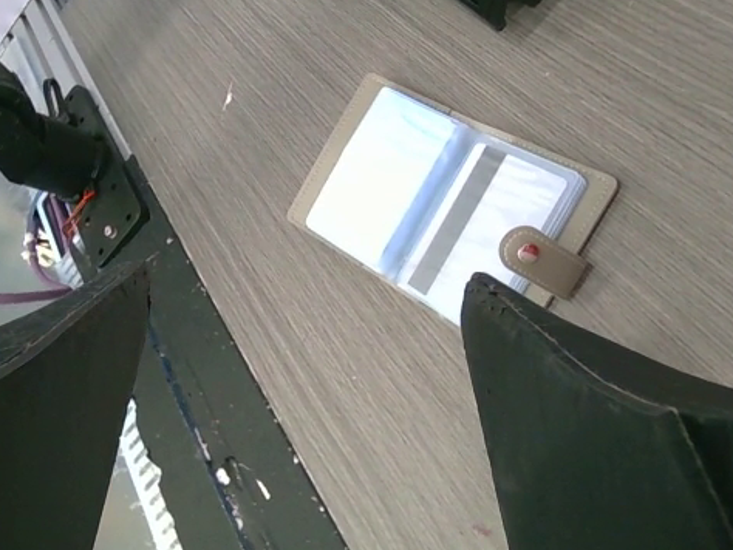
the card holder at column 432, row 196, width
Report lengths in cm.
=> 10.2 centimetres.
